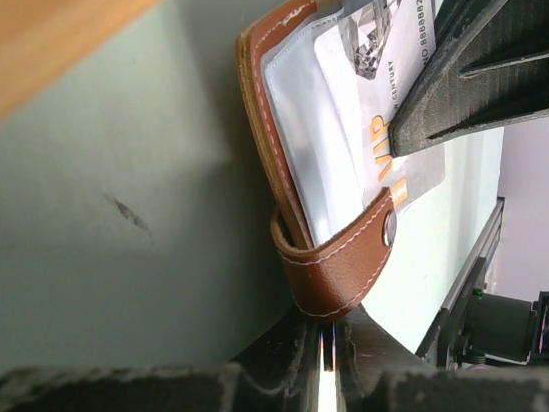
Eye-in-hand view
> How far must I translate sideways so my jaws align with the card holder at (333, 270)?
right 0.2 centimeters
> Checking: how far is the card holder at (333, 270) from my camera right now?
around 10.2 centimeters
